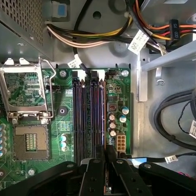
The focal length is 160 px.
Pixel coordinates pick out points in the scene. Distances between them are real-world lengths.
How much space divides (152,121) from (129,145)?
43 millimetres

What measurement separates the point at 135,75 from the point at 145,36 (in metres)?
0.05

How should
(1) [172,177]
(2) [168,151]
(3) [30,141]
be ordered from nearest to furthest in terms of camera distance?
(1) [172,177]
(3) [30,141]
(2) [168,151]

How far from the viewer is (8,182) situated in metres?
0.19

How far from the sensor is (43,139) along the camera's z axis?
0.19m

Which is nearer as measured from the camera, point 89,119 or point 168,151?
point 89,119

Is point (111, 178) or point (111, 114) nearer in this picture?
point (111, 178)

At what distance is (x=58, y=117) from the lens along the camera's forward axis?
18.8 centimetres

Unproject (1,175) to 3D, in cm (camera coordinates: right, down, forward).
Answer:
(-11.6, 9.4, 18.8)

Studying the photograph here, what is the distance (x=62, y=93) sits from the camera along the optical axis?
187 millimetres

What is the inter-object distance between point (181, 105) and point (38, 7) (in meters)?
0.20

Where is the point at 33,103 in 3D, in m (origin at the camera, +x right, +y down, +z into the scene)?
(-0.076, 0.007, 0.186)

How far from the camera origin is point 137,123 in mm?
205

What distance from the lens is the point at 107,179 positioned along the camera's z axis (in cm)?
12.6

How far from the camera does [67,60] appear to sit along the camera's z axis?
194mm

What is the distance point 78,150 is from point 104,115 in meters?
0.05

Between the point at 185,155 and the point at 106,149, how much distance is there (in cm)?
12.5

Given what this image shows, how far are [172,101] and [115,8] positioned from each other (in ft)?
0.43

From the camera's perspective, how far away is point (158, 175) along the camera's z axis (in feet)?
0.31

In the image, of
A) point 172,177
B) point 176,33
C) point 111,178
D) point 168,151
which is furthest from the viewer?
point 168,151

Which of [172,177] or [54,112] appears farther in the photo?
[54,112]

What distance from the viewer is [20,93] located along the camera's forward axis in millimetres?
185

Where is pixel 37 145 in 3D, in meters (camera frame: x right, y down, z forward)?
(-0.072, 0.056, 0.188)
